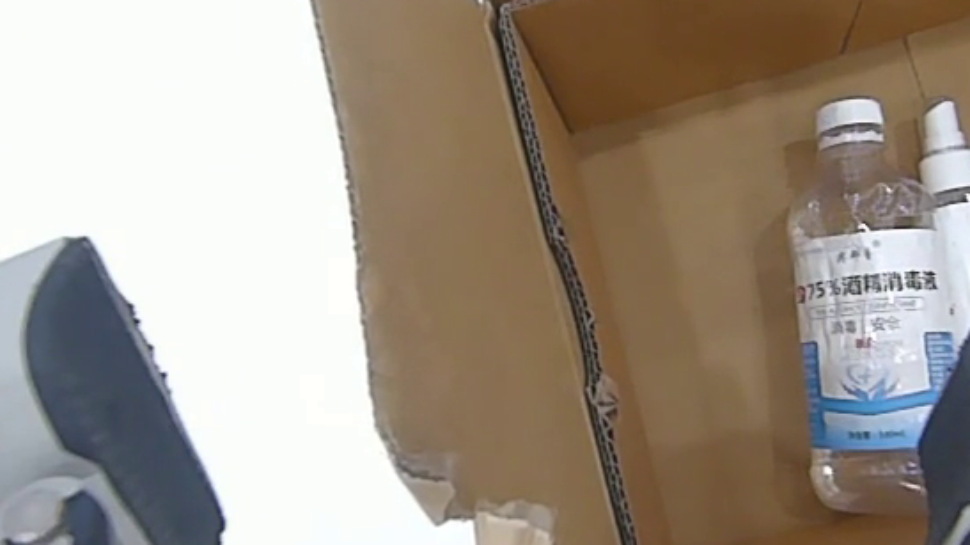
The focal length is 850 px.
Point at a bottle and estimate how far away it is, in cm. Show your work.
Location: (875, 325)
Endpoints: (854, 98), (892, 513)
Size in pixels = √((892 − 854)² + (513 − 98)²) = 417 px
Physical size ≈ 18.3 cm
Distance from the camera = focal length × physical size / size in pixels = 850 × 18.3 / 417 = 37.3 cm
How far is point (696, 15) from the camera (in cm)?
34.6
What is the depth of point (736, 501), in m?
0.41
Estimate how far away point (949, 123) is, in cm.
39.7
